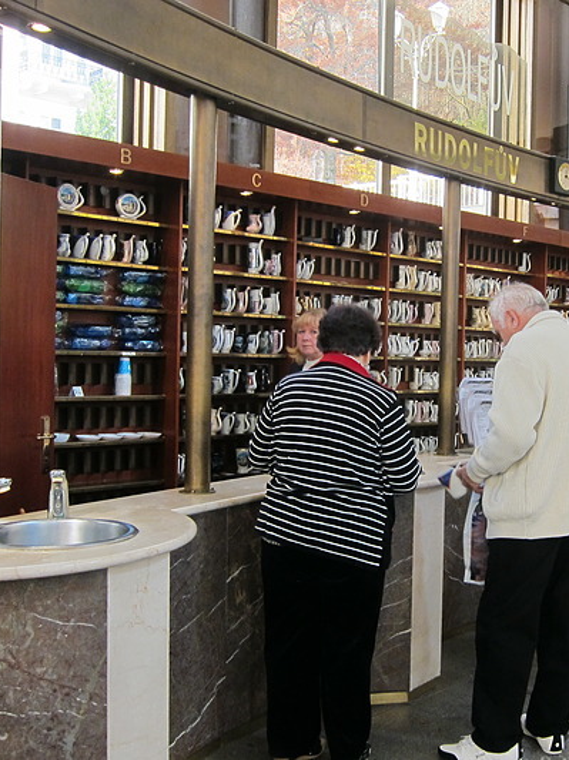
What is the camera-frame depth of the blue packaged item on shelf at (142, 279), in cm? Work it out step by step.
Edges: (120, 277), (164, 278)
Physical span parallel to the image plane ≈ 31.4 cm
Span in the image = √((164 − 120)² + (278 − 277)²) = 44 px
Focal length ≈ 930 px
Distance = focal length × physical span / span in the image = 930 × 31.4 / 44 = 663.7 cm
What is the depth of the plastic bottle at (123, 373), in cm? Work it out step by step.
Edges: (124, 356), (122, 396)
Physical span parallel to the image plane ≈ 28.1 cm
Span in the image = √((124 − 122)² + (396 − 356)²) = 40 px
Distance = focal length × physical span / span in the image = 930 × 28.1 / 40 = 653.3 cm
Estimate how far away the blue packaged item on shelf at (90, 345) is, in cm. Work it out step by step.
Edges: (70, 344), (115, 344)
Physical span parallel to the image plane ≈ 30.6 cm
Span in the image = 115 − 70 = 45 px
Distance = focal length × physical span / span in the image = 930 × 30.6 / 45 = 632.4 cm
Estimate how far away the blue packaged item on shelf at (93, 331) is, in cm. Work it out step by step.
Edges: (71, 330), (114, 332)
Physical span parallel to the image plane ≈ 29.3 cm
Span in the image = √((114 − 71)² + (332 − 330)²) = 43 px
Distance = focal length × physical span / span in the image = 930 × 29.3 / 43 = 633.7 cm
